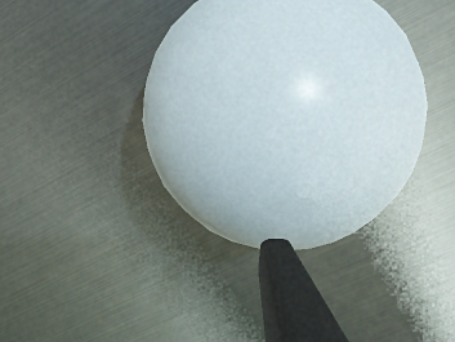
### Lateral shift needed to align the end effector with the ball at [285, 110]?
Right 1.4 in.

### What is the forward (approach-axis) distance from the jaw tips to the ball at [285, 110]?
~0.4 in.

